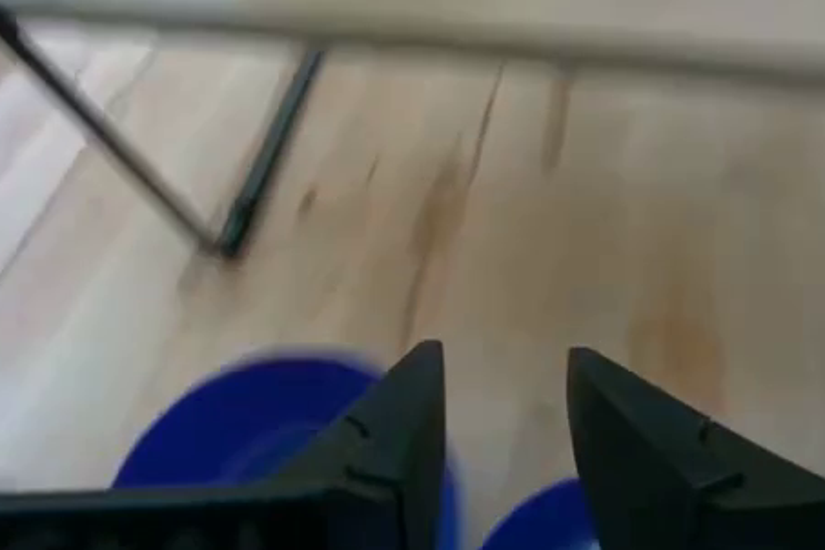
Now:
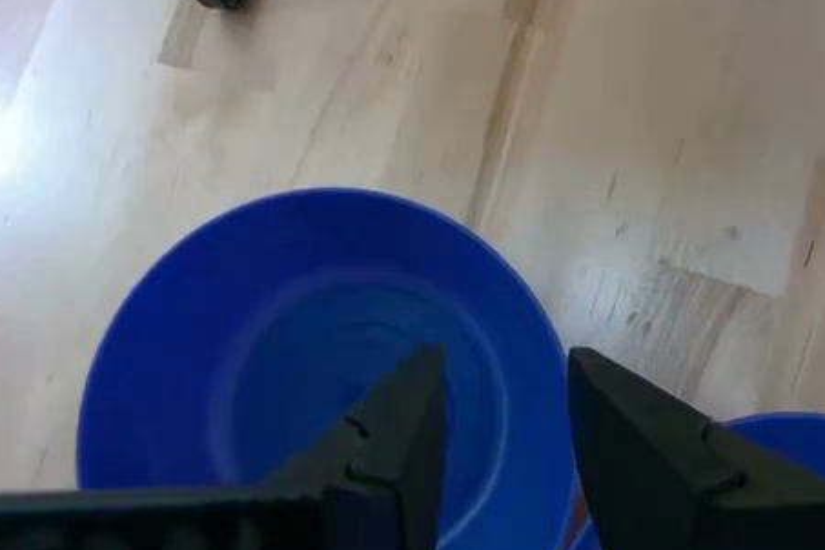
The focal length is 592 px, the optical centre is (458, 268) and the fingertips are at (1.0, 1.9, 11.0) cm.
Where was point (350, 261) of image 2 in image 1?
[303, 416]
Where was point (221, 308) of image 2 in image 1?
[206, 453]
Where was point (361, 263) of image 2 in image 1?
[311, 417]
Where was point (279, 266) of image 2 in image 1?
[251, 422]
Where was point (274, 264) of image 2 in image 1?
[248, 420]
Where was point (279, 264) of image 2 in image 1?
[252, 420]
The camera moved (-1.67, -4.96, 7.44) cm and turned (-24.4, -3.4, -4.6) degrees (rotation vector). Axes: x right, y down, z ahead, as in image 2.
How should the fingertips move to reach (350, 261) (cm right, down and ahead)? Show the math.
Same point in image 1: (303, 416)
Lens distortion: small
Without the rotation = (303, 416) rotated by (24.4, 3.4, 4.6) degrees = (341, 148)
Disparity in y = 148 - 261 = -113 px
Pixels from centre = 148 - 268 = -120 px
Depth = (focal length * move down - pixels from centre * move ahead) / disparity = (592 * (-4.96) - (-120) * 7.44) / (-113) = (-2936.32 - (-892.8)) / (-113) = -2043.52 / (-113) = 18.1 cm
Right of the camera = (x - centre x) * depth / focal length = (350 - 458) * 18.1 / 592 = -3.3 cm
Down from the camera = (y - centre y) * depth / focal length = (261 - 268) * 18.1 / 592 = -0.2 cm
Offset = (right, down, depth) - fingertips = (-3.3, -0.2, 18.1) - (1.0, 1.9, 11.0) = (-4.3, -2.1, 7.1) cm
If I closed now, would that point be between the fingertips? no
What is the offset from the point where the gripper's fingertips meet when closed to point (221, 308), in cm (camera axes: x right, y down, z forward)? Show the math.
Same point in image 1: (206, 453)
Lens distortion: small
Without the rotation = (206, 453) rotated by (24.4, 3.4, 4.6) degrees = (251, 176)
Disparity in y = 176 - 308 = -132 px
Pixels from centre = 176 - 268 = -92 px
Depth = (focal length * move down - pixels from centre * move ahead) / disparity = (592 * (-4.96) - (-92) * 7.44) / (-132) = (-2936.32 - (-684.48)) / (-132) = -2251.84 / (-132) = 17.1 cm
Right of the camera = (x - centre x) * depth / focal length = (221 - 458) * 17.1 / 592 = -6.8 cm
Down from the camera = (y - centre y) * depth / focal length = (308 - 268) * 17.1 / 592 = 1.2 cm
Offset = (right, down, depth) - fingertips = (-6.8, 1.2, 17.1) - (1.0, 1.9, 11.0) = (-7.8, -0.7, 6.1) cm
If I closed now, would that point be between the fingertips? no
